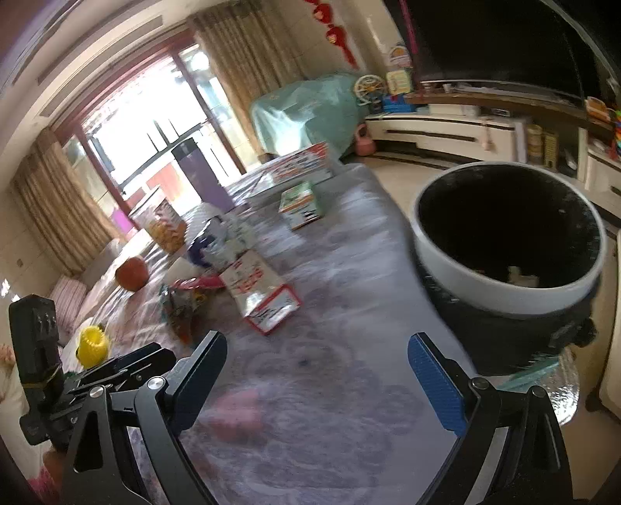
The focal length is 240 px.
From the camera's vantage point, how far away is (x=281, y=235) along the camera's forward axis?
0.30 metres

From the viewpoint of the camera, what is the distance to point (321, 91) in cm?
152.2

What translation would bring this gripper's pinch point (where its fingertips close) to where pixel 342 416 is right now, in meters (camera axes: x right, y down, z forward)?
(0.015, 0.052, -0.008)

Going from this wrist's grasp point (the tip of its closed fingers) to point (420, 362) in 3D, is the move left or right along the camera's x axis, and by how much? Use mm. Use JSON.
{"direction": "right", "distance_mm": 44}

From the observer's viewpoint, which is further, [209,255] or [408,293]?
[209,255]

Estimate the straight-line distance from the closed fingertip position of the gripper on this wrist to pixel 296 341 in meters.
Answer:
0.06

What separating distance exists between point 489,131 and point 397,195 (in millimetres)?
626

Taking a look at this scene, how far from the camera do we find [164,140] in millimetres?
2487

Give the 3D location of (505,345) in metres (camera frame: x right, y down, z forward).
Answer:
(0.125, 0.052, 0.114)

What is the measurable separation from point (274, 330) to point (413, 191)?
3.839ft

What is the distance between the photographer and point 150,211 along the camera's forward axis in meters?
0.42

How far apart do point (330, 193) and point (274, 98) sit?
2020 mm

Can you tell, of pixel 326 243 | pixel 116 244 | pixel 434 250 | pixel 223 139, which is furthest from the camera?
pixel 223 139

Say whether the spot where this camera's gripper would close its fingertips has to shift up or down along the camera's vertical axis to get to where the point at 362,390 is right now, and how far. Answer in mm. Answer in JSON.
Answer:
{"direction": "down", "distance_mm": 38}

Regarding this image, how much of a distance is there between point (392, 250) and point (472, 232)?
13.7cm

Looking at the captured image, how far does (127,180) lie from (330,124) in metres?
2.90

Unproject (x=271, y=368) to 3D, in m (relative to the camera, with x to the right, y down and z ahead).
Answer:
(-0.034, 0.078, 0.169)

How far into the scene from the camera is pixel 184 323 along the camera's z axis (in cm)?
22.9

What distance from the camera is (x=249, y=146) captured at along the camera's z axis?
7.100 feet

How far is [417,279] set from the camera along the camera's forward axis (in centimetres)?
17.0

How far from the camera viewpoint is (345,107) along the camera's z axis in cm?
145.8

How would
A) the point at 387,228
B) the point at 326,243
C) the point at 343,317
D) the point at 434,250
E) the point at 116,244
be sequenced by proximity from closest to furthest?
the point at 434,250 → the point at 343,317 → the point at 387,228 → the point at 326,243 → the point at 116,244

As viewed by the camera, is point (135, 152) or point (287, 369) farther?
point (135, 152)

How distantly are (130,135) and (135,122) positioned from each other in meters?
0.20

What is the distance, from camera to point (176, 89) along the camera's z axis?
2.05 m

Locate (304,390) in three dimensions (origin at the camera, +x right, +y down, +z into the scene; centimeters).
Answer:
(-0.7, 8.3, 14.5)

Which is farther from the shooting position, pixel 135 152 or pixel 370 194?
pixel 135 152
